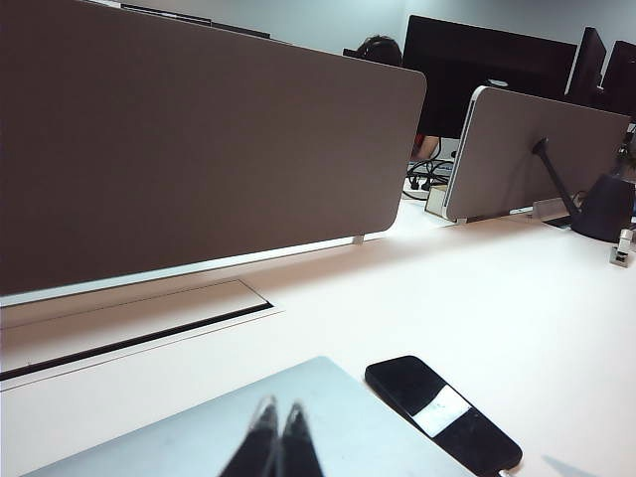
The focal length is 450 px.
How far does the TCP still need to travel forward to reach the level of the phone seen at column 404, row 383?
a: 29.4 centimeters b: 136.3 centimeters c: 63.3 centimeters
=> a
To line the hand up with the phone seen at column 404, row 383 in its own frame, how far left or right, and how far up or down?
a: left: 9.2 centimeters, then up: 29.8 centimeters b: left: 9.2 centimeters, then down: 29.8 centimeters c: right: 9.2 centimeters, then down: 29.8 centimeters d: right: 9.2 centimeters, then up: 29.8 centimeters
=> c
